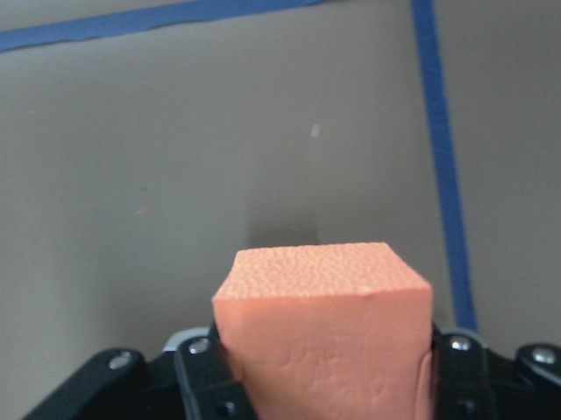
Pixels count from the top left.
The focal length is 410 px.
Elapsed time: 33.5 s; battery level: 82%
Q1. Please tell me whether the orange block seen at (324,332) or the spot at pixel (211,281) is farther from the camera.
A1. spot at pixel (211,281)

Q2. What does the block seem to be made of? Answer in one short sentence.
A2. It seems to be made of plastic or foam.

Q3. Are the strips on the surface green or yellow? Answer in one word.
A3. Blue

Q4. Say which is more distant from the camera: the spot at pixel (312,313) or the spot at pixel (10,207).
A4. spot at pixel (10,207)

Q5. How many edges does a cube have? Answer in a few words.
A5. Twelve edges

Q6. closer to camera: the spot at pixel (508,279) or the spot at pixel (356,399)?
A6. spot at pixel (356,399)

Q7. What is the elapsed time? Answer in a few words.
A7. 33.5 seconds

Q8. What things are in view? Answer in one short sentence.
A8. An orange block, black gripper fingers and blue strips on a grey surface are in view.

